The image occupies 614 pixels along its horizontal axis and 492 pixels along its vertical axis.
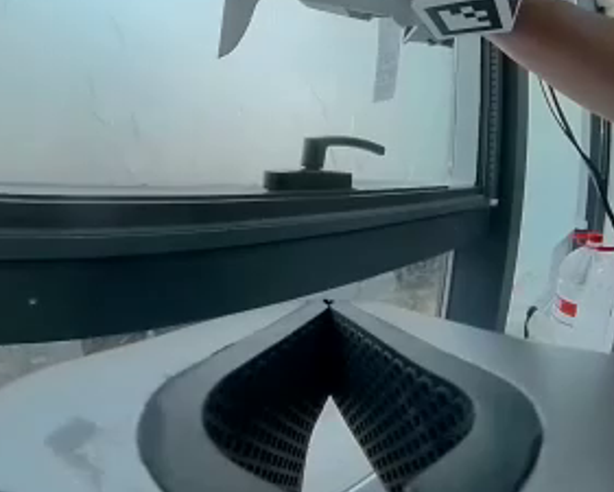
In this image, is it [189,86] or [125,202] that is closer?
[125,202]

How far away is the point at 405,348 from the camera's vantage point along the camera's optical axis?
8.7 cm

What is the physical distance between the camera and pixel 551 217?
1.22 m

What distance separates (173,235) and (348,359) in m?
0.19

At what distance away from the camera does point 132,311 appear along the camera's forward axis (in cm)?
25.8

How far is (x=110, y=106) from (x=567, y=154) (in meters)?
1.77

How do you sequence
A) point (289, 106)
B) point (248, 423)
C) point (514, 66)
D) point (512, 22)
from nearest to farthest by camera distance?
point (248, 423)
point (512, 22)
point (289, 106)
point (514, 66)

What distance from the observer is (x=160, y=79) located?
273mm

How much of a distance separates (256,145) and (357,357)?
0.30 meters

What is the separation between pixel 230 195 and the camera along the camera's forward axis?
0.30 meters

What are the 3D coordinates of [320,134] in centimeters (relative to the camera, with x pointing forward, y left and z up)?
(39.6, -1.6, 13.8)

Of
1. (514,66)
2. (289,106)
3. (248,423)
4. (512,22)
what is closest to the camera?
(248,423)

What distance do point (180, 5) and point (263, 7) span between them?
9.7 cm

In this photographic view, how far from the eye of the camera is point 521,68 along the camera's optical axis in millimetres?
516

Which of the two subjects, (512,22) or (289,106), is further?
(289,106)

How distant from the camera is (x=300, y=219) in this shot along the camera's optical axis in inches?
13.21

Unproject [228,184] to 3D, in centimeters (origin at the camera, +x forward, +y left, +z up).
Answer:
(33.6, 8.2, 6.1)

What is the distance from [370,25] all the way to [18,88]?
1.430 ft

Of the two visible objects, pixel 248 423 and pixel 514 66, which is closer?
pixel 248 423

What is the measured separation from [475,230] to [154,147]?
563 millimetres

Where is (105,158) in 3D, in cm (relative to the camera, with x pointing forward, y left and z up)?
(27.0, 18.5, 7.0)

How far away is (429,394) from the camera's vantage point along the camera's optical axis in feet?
0.26

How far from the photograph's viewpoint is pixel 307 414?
4.47 inches
